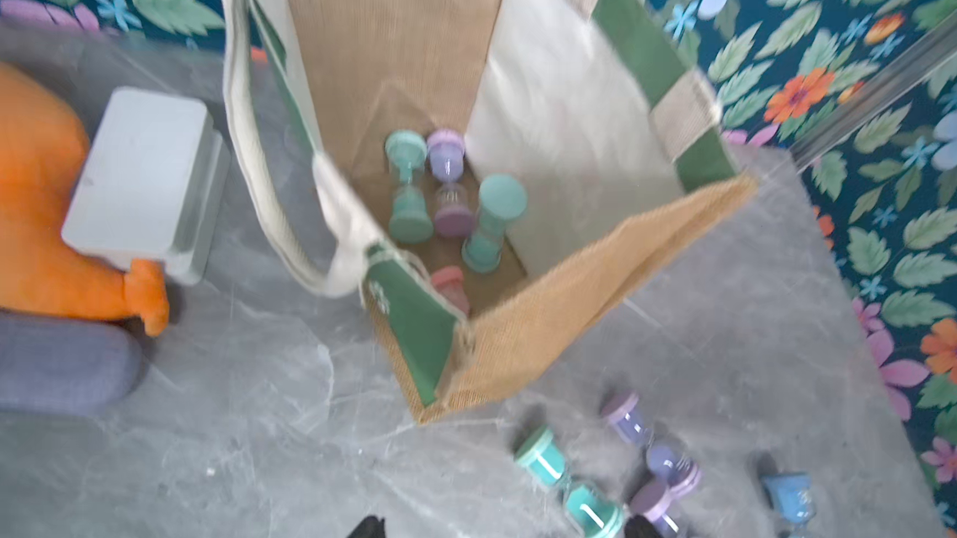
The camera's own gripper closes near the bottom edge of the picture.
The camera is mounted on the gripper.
Lining up the fingers on the canvas bag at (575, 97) means moving them 4.9 centimetres to the right and 10.5 centimetres up.
Along where the gripper points, the separation between its tips and the canvas bag is 27.1 centimetres.
